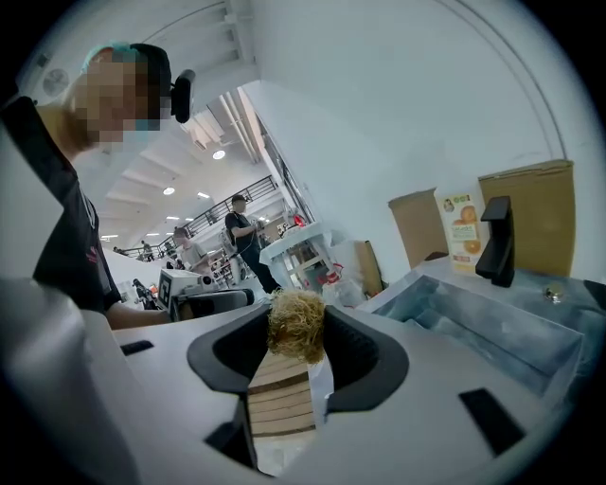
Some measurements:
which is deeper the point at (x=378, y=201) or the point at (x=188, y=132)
point at (x=188, y=132)
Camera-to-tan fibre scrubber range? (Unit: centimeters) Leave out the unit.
9.5
